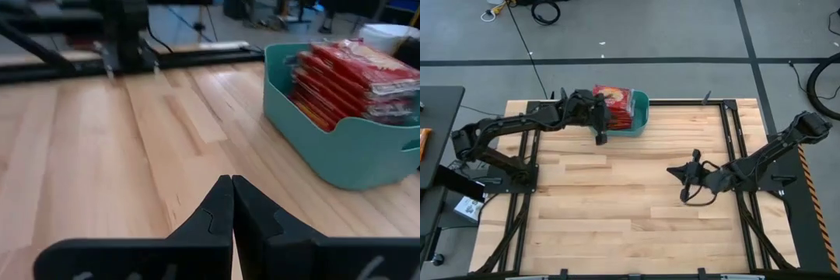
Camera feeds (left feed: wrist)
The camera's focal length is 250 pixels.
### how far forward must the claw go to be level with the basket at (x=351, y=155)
18.1 centimeters

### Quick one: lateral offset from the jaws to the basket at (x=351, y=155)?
Right 16.0 centimeters

